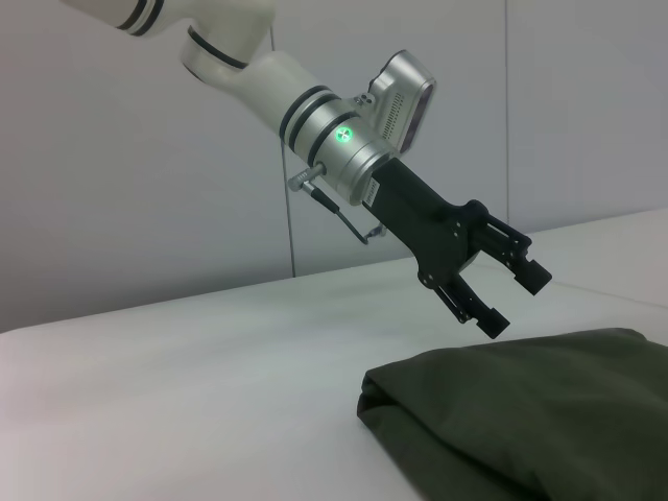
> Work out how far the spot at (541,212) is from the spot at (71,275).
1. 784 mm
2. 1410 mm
1. 784 mm
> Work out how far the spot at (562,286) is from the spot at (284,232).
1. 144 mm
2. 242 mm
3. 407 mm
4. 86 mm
3. 407 mm
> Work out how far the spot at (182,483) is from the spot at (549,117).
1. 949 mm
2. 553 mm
1. 949 mm
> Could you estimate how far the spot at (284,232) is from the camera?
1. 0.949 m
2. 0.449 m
1. 0.949 m
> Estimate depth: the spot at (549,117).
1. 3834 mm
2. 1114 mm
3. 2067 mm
2. 1114 mm
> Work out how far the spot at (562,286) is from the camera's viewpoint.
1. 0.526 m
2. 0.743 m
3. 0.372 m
2. 0.743 m
